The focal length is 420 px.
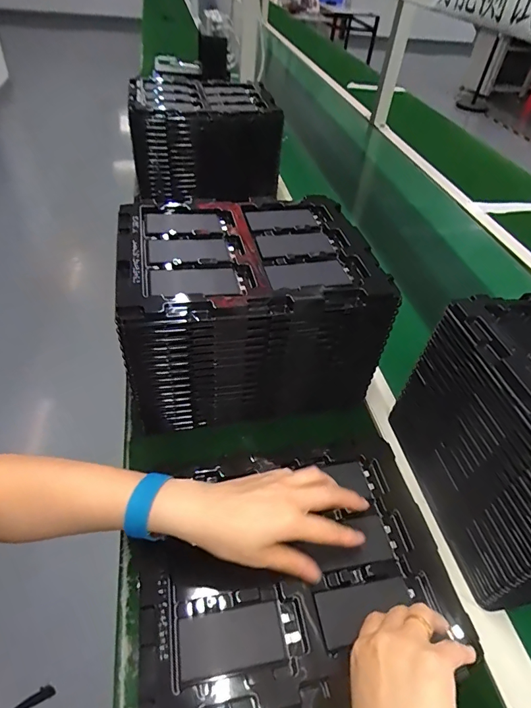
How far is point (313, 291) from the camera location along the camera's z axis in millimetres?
412

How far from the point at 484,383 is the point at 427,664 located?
214 millimetres

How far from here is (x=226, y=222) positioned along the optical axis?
20.17 inches

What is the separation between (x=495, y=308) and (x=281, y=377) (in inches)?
8.66

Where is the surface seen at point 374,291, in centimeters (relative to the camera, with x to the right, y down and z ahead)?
(10.7, -6.1, 41.0)

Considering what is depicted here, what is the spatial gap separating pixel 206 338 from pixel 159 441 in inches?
6.28

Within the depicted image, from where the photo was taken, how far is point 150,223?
484 mm

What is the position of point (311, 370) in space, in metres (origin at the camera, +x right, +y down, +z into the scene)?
(0.050, 0.018, 0.462)

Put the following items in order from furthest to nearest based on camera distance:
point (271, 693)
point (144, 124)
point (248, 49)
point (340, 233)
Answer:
point (248, 49) → point (144, 124) → point (340, 233) → point (271, 693)

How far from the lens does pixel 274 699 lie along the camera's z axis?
1.043 feet

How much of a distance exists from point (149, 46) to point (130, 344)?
2.379m

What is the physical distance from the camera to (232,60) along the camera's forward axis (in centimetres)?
120.1

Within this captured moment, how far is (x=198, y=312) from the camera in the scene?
0.389 meters

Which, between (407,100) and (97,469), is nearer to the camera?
(97,469)

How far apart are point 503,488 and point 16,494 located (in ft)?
1.298

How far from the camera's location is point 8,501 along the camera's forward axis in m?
0.340

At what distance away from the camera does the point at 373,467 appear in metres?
0.461

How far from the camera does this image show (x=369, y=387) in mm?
522

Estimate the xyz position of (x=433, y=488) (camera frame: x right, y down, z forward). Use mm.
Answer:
(177, 142, 441)

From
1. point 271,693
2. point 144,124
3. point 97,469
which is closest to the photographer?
point 271,693

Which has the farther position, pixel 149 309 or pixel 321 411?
pixel 321 411

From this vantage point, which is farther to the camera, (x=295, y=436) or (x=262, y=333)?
(x=295, y=436)

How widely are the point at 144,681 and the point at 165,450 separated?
0.219 metres
